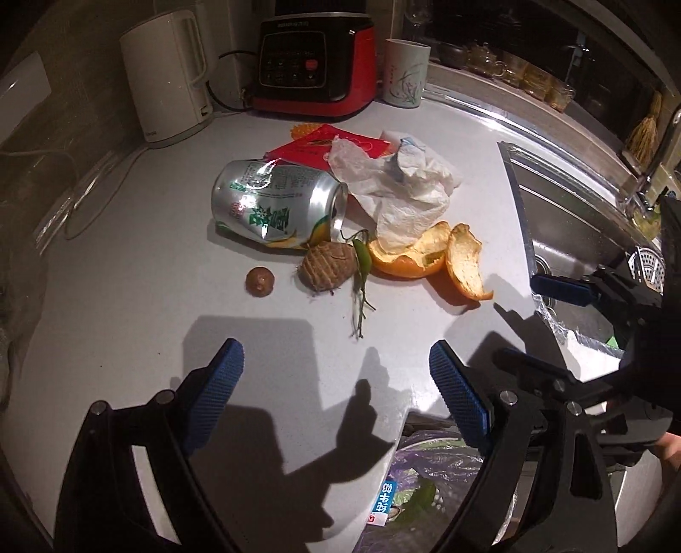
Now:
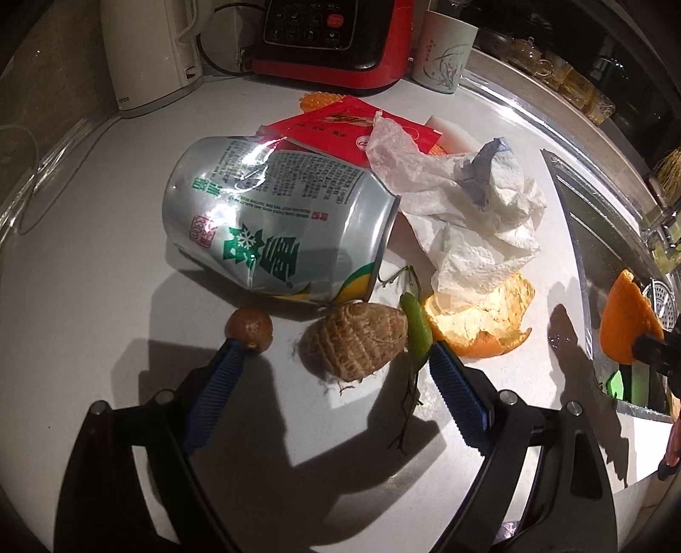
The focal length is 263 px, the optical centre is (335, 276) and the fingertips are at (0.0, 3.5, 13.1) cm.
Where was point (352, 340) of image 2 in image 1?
[320, 258]
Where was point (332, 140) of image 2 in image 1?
[310, 157]
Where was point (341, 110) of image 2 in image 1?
[319, 136]
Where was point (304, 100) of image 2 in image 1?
[293, 130]
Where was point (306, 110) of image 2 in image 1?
[295, 138]
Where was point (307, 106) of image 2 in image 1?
[296, 135]
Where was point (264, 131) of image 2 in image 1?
[268, 155]
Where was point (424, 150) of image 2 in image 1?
[374, 156]
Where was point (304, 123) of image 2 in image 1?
[293, 148]
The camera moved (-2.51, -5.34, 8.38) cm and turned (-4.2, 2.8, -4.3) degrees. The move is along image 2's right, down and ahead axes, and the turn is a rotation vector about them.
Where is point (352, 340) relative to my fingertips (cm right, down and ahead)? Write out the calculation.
In image 1: (320, 258)
Lens distortion: small
Corrected for the turn = (320, 258) rotated by (4.2, -2.8, 4.3) degrees = (309, 237)
Disparity in y = 237 - 340 = -103 px
Pixels from centre = 237 - 276 = -39 px
Depth = (focal length * move down - pixels from centre * move ahead) / disparity = (263 * (-5.34) - (-39) * 8.38) / (-103) = (-1404.42 - (-326.82)) / (-103) = -1077.6 / (-103) = 10.5 cm
Right of the camera = (x - centre x) * depth / focal length = (352 - 335) * 10.5 / 263 = 0.7 cm
Down from the camera = (y - centre y) * depth / focal length = (340 - 276) * 10.5 / 263 = 2.6 cm
From the fingertips = (right, down, depth) - fingertips = (0.7, 2.6, 10.5) - (0.0, 3.5, 13.1) = (0.7, -0.9, -2.6) cm
Between the fingers? maybe
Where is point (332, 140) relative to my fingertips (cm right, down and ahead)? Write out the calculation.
In image 1: (310, 157)
Lens distortion: too large to triangulate
Depth ~ 13.6 cm
Right of the camera ~ -0.2 cm
Down from the camera ~ -7.8 cm
From the fingertips = (right, down, depth) - fingertips = (-0.2, -7.8, 13.6) - (0.0, 3.5, 13.1) = (-0.2, -11.3, 0.5) cm
Between the fingers? no
